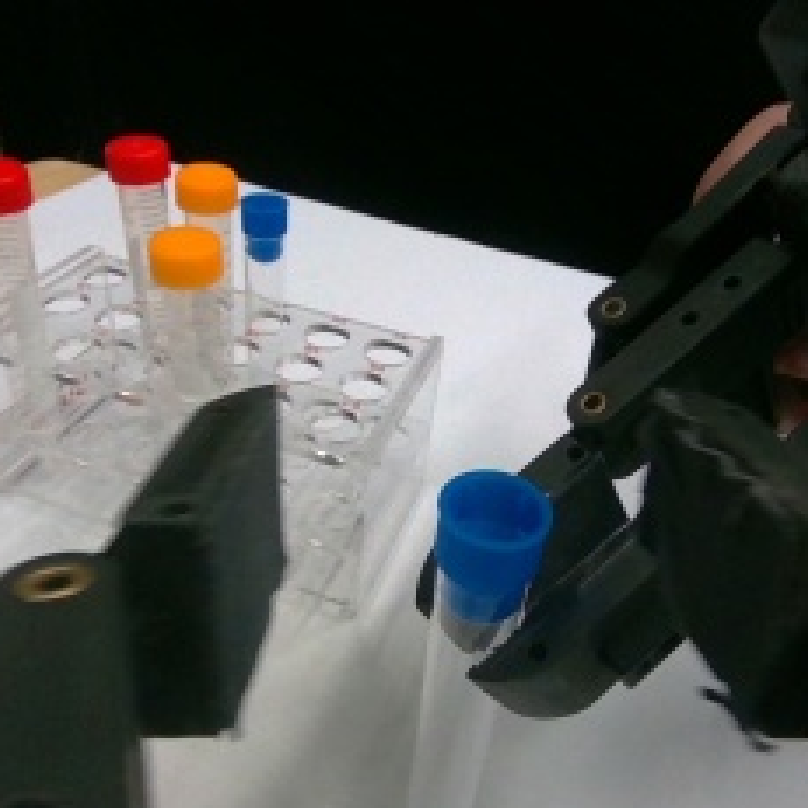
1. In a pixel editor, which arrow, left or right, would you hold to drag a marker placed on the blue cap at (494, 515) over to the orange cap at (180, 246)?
left
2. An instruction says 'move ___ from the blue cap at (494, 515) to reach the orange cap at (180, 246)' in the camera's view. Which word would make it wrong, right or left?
right
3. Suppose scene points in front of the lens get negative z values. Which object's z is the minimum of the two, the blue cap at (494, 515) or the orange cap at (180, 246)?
the orange cap
